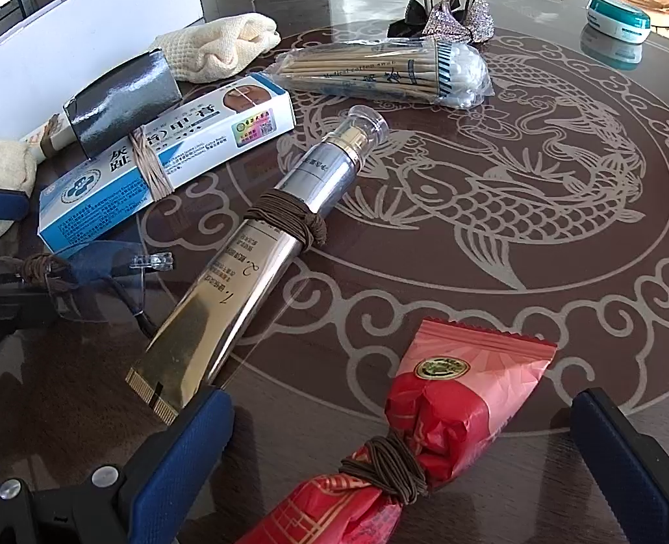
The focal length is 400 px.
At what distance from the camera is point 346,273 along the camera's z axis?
0.479ft

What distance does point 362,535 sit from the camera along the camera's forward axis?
0.075m

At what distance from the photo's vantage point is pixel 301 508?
0.075m

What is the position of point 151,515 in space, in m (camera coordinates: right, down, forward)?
(-0.040, 0.049, 0.066)

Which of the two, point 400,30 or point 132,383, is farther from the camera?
point 400,30

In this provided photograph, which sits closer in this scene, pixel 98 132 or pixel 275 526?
pixel 275 526

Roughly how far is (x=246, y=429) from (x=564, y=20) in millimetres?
452

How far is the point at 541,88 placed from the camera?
21.5cm

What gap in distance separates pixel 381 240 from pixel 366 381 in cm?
5.7

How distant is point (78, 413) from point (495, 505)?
0.485ft

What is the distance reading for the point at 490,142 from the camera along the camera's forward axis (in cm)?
18.3

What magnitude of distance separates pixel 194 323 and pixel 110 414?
1.95 inches

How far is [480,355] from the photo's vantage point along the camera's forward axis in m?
0.098

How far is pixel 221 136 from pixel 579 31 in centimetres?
35.5

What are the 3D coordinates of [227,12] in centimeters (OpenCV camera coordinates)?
(-14.1, -30.6, 39.7)

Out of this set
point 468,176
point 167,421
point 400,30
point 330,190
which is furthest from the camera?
point 400,30

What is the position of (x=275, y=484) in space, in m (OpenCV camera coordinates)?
(-0.019, 0.061, 0.105)

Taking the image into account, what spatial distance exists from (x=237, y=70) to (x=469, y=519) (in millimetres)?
287

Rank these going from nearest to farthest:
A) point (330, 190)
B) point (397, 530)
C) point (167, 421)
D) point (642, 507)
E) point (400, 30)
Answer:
point (642, 507) → point (397, 530) → point (167, 421) → point (330, 190) → point (400, 30)

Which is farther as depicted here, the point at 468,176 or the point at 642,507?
the point at 468,176

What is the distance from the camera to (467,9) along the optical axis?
23.4 centimetres

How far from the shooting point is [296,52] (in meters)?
0.243

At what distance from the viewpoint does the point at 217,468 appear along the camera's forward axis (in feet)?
0.360
